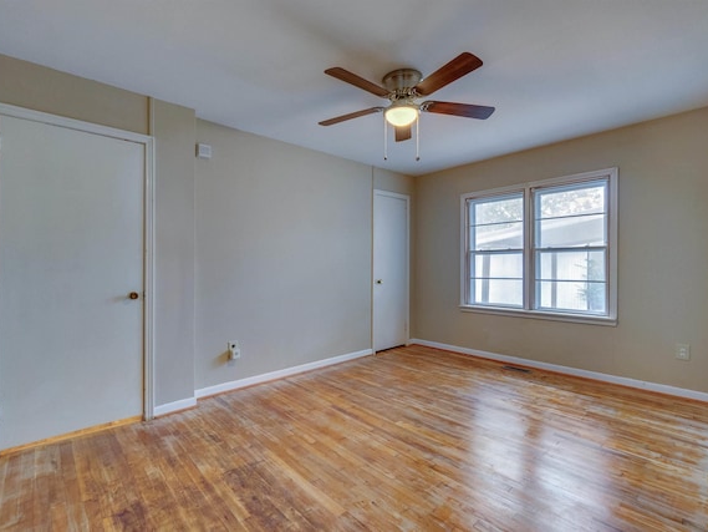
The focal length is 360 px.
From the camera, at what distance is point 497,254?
4.46 meters

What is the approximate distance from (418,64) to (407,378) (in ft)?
9.31

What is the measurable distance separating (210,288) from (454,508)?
97.8 inches

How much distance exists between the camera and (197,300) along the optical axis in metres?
3.08

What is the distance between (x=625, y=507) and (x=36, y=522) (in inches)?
109

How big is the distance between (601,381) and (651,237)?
56.9 inches

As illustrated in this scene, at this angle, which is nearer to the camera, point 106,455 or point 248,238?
point 106,455

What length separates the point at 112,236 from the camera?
8.25 feet

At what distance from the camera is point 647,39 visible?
2063mm

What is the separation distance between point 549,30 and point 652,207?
2242 millimetres

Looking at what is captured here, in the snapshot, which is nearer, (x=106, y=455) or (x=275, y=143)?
(x=106, y=455)

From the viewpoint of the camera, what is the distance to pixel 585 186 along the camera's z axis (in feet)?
12.3

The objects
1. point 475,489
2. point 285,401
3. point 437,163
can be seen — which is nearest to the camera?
point 475,489

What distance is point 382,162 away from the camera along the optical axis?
451cm

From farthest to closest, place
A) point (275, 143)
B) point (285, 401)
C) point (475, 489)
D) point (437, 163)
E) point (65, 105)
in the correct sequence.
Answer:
point (437, 163), point (275, 143), point (285, 401), point (65, 105), point (475, 489)

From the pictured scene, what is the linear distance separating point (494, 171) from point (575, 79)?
1.89m

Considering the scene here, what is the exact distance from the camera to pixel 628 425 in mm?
2617

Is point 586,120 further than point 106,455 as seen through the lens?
Yes

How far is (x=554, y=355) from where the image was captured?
3915 mm

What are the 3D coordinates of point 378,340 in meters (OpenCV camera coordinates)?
(0.32, 1.00, 4.75)

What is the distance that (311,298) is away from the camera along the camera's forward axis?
158 inches

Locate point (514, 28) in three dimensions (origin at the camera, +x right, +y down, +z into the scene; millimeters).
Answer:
(866, -1286, 1953)

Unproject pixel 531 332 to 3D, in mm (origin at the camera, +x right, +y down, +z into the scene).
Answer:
(2009, 748, 4092)
